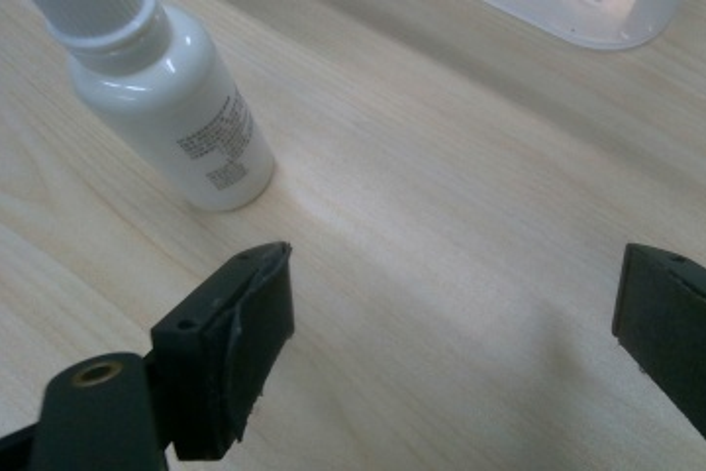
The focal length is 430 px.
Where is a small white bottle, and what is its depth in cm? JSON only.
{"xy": [150, 73], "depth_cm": 8.7}
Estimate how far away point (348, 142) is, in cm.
14.3
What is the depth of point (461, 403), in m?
0.115
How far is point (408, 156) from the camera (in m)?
0.141
